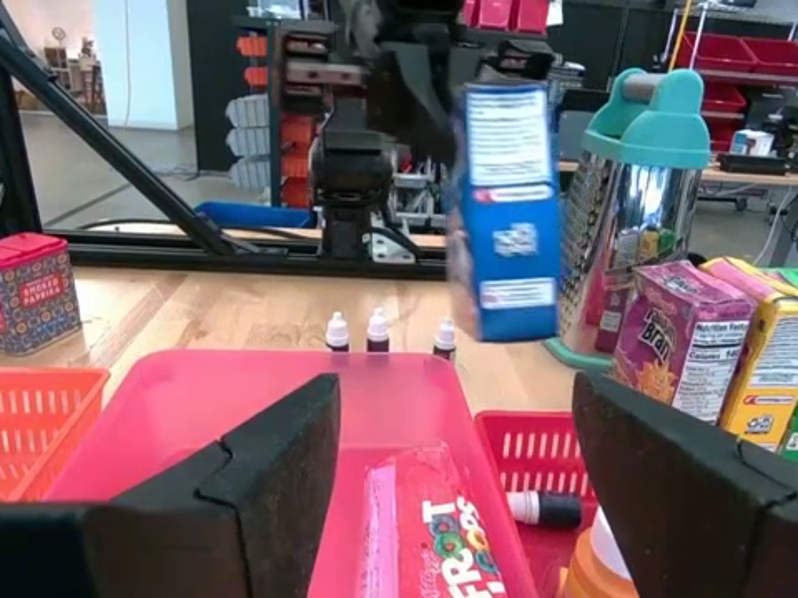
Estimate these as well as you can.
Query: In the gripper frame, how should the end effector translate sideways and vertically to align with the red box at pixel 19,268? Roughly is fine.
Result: 31 cm to the left, then 6 cm down
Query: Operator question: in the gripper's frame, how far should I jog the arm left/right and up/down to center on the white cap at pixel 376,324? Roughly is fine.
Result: 3 cm to the left, then 11 cm down
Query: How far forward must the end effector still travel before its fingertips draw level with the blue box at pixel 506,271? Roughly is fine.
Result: 14 cm
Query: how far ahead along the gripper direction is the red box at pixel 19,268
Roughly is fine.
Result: 29 cm
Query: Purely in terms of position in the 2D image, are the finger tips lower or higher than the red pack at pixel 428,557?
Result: higher
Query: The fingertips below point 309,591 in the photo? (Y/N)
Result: N
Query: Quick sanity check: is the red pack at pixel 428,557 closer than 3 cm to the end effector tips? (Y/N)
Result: N
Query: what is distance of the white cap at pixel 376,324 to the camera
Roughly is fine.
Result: 44 cm
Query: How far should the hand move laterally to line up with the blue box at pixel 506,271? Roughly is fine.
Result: 4 cm to the right
